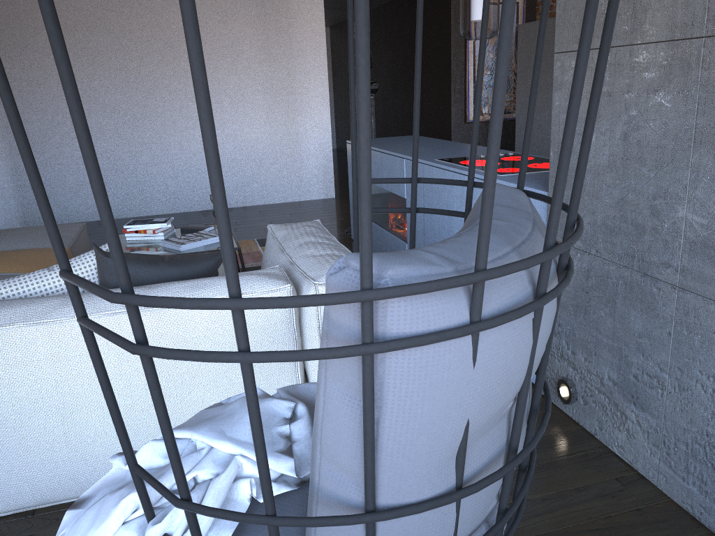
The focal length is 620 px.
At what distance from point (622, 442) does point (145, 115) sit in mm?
5899

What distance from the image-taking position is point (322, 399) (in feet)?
2.24

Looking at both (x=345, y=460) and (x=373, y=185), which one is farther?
(x=373, y=185)

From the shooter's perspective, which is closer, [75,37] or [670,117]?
[670,117]

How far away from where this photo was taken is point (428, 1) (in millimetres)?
7740

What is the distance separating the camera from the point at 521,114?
265 inches

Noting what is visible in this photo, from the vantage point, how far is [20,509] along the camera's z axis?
199 centimetres

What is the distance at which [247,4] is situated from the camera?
21.5ft

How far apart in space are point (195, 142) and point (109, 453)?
530 cm

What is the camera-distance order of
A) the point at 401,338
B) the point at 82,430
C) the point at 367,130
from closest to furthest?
1. the point at 367,130
2. the point at 401,338
3. the point at 82,430

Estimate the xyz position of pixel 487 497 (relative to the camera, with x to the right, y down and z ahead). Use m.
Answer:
(0.16, 0.28, 0.78)

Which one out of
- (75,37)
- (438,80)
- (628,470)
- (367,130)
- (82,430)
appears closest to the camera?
(367,130)

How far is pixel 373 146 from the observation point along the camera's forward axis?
14.5 ft

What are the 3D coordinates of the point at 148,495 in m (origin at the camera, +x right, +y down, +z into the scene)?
(-0.27, 0.29, 0.81)

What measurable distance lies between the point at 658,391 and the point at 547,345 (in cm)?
127

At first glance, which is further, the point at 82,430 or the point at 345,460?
the point at 82,430

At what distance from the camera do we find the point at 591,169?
2072 mm

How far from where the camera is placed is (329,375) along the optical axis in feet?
2.18

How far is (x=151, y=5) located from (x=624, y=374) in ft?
19.8

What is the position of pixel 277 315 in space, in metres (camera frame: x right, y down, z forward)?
(-0.26, 0.14, 2.04)

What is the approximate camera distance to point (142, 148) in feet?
21.8

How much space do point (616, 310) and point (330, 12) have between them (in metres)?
9.13

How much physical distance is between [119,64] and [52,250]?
3.28 metres
